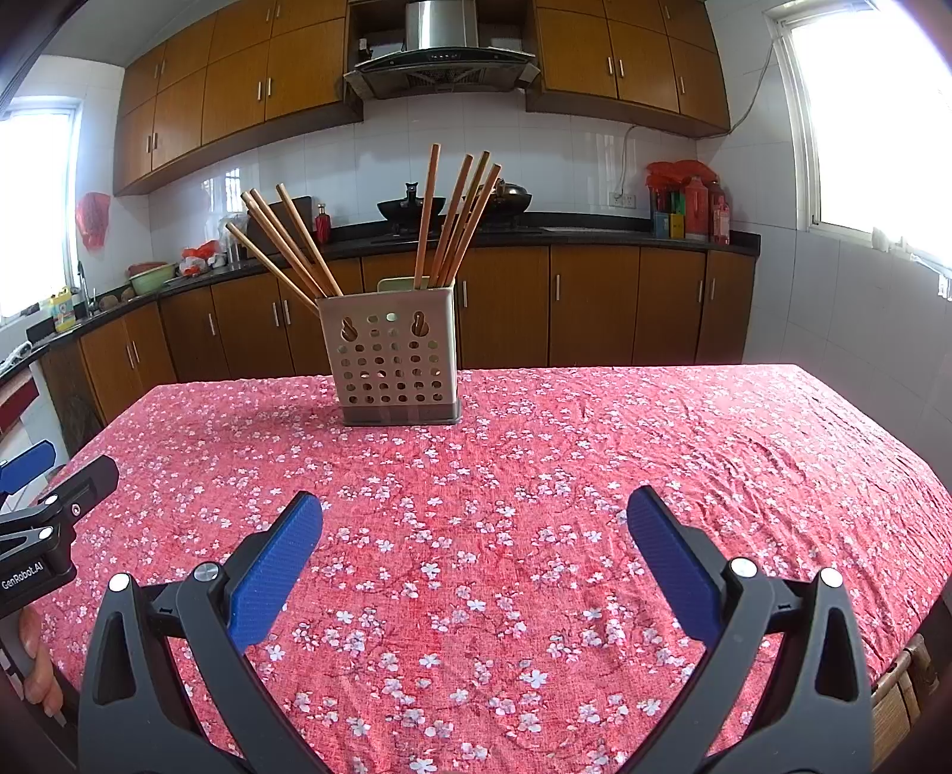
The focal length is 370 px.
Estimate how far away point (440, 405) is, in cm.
38.1
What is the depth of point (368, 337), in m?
0.343
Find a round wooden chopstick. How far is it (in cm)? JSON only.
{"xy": [253, 248], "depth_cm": 28.2}
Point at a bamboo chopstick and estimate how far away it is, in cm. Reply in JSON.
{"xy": [335, 286], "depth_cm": 31.7}
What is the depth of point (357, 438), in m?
0.366
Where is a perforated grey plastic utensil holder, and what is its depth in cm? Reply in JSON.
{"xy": [394, 374], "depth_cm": 36.4}
